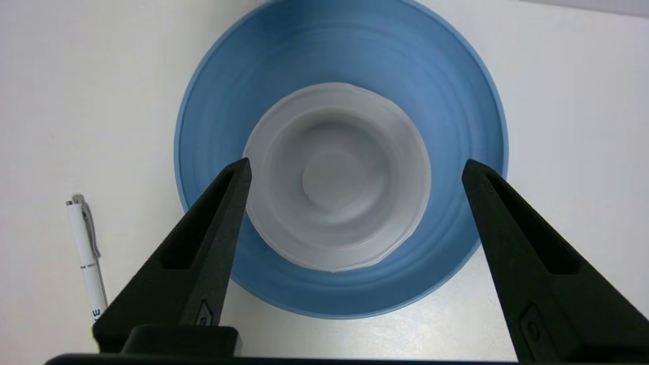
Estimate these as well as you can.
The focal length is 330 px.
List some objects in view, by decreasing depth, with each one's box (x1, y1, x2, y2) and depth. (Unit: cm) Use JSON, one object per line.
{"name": "white pen", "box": [66, 195, 107, 321], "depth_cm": 23.3}
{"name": "blue plate", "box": [174, 0, 508, 318], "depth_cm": 22.1}
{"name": "white bowl", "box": [244, 83, 431, 272], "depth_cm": 20.5}

